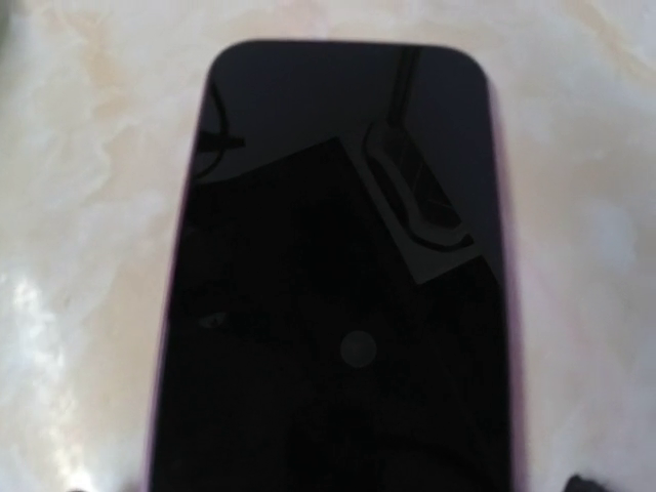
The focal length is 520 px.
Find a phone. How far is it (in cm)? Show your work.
Pixel: (335, 349)
Edges: (174, 266), (502, 266)
Size in pixels = 502 - 174 = 328 px
Real size ~ 7.0 cm
Distance from the camera = focal length * real size / size in pixels = 520 * 7.0 / 328 = 11.1 cm
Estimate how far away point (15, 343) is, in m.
0.113
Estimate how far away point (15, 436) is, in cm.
10.5
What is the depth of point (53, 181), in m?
0.128
